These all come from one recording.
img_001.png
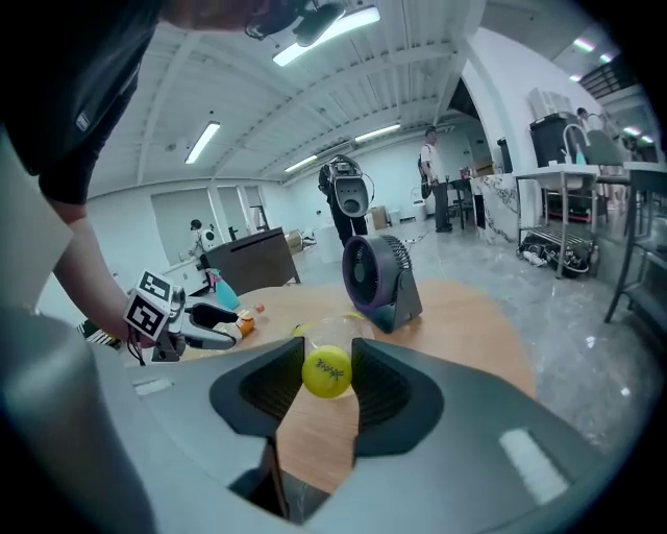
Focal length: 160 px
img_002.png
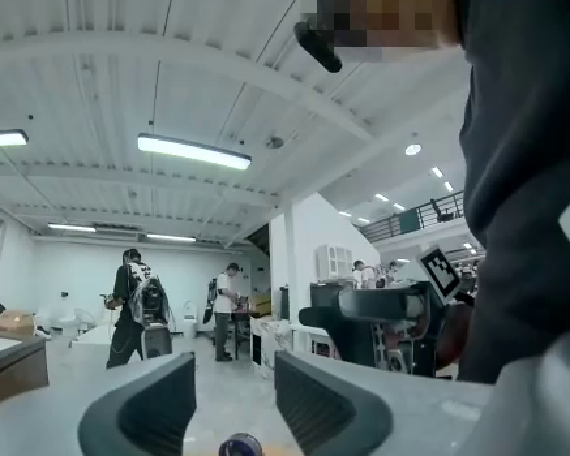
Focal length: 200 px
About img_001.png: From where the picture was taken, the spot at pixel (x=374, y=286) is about 0.3 m away.
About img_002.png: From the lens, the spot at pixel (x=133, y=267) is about 1.4 m away.
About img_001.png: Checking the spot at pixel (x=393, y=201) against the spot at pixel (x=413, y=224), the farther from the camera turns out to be the spot at pixel (x=393, y=201).
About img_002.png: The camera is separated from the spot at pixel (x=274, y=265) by 3.6 m.
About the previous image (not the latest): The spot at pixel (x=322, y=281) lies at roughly 1.9 m from the camera.
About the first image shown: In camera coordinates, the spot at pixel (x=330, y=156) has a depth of 4.2 m.
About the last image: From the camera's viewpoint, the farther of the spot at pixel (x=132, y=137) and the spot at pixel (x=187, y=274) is the spot at pixel (x=187, y=274).
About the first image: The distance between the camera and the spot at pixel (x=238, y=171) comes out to 3.8 m.
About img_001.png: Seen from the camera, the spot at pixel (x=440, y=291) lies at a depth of 0.3 m.
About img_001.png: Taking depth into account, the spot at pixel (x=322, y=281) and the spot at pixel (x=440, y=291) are 1.6 m apart.
